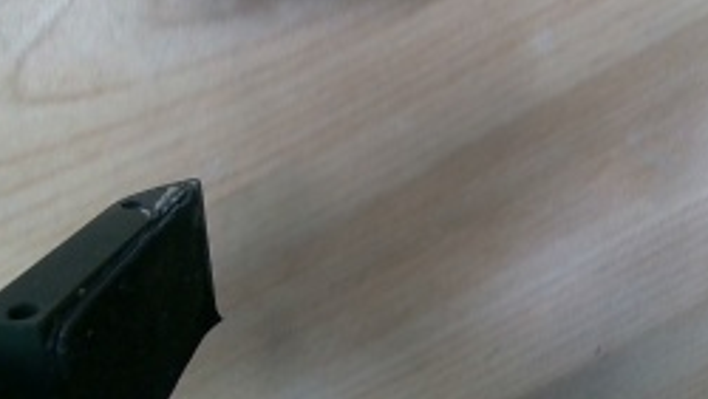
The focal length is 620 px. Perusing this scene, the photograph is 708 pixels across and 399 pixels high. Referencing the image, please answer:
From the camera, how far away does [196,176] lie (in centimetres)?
11.7

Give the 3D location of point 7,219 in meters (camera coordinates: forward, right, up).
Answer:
(0.121, -0.063, -0.004)

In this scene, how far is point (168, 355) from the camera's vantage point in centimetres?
8.5

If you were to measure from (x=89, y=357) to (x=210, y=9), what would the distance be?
2.56 inches

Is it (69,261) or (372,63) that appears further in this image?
(372,63)

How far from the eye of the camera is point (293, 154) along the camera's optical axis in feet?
0.377

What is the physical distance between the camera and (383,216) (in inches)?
4.59

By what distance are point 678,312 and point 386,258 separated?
0.060 m

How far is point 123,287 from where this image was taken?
7.4 cm

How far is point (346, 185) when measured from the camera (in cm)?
11.6

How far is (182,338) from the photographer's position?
0.088m

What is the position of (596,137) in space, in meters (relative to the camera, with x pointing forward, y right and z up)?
(0.111, 0.045, 0.012)

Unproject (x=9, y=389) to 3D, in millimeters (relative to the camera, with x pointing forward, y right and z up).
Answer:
(65, -34, -19)

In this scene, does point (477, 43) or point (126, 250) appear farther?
point (477, 43)

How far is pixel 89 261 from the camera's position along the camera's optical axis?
0.073 m

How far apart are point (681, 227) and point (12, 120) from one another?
0.412 ft

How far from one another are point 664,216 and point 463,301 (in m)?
0.043

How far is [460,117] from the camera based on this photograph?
11.1 centimetres

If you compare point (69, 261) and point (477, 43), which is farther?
point (477, 43)

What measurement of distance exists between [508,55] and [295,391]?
7.8 centimetres

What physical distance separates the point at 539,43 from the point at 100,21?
0.077 metres
